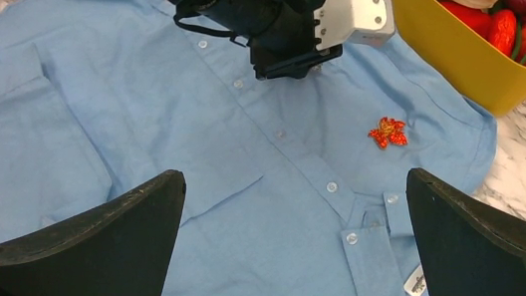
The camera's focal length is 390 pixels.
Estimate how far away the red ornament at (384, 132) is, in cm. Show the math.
Real size ~ 4.0 cm
Opposite edges: (368, 134), (401, 130)
Size in the image = sqrt((401 - 368)**2 + (134 - 130)**2) = 33 px
Depth = focal length * real size / size in the image = 390 * 4.0 / 33 = 47.3 cm
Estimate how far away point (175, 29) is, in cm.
52.8
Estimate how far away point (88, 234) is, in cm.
8.7
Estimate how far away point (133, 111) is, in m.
0.463
